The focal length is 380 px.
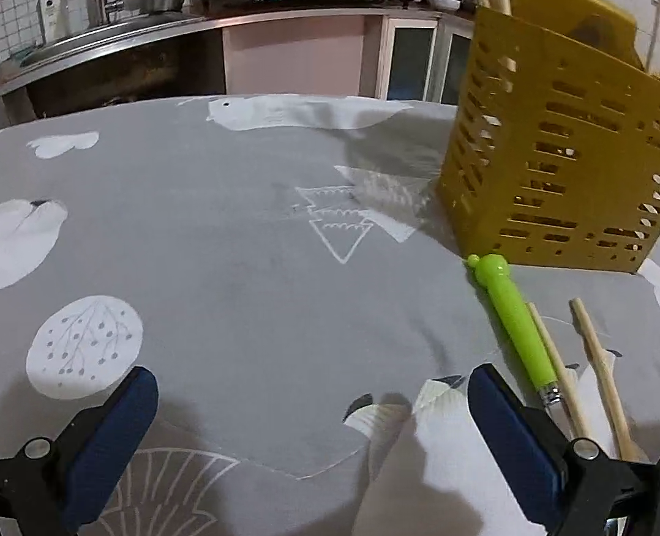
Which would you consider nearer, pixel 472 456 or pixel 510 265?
pixel 472 456

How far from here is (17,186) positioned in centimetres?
21.5

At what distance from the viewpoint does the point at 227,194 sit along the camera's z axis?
0.722 ft

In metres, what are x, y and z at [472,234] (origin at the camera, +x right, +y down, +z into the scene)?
(0.077, -0.018, 0.193)

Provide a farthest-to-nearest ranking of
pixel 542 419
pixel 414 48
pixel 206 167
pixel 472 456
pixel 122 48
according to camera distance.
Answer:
pixel 414 48, pixel 122 48, pixel 206 167, pixel 472 456, pixel 542 419

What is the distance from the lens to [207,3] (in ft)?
3.242

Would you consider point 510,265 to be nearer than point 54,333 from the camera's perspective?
No

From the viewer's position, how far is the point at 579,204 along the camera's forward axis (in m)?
0.171

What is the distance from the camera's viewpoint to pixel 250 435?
0.125 metres

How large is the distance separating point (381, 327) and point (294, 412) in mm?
55

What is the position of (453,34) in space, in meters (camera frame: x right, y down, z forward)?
(0.490, -0.899, 1.211)

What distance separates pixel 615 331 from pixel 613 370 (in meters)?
0.029

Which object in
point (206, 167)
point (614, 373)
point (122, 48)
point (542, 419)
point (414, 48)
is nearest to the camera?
point (542, 419)

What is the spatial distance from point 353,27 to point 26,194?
1.176 meters

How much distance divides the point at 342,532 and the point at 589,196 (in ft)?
0.639

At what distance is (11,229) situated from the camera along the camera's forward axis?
184 mm

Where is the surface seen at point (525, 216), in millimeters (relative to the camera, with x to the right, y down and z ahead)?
(103, -27, 179)

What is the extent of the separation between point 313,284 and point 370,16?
48.70 inches

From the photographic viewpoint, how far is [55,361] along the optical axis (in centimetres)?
13.2

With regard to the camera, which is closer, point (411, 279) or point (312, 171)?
point (411, 279)

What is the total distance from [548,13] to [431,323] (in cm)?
19.6

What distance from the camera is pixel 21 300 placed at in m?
0.150

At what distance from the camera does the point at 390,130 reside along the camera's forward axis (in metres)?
0.290
